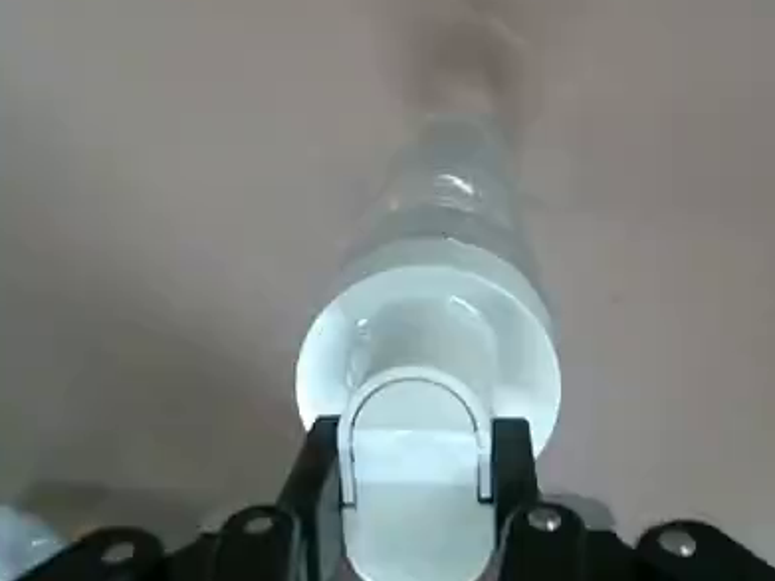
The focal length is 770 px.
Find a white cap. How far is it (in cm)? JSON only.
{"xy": [433, 346], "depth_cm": 14.8}
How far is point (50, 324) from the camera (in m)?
0.461
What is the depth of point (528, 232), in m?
0.441
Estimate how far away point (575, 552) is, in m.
0.101
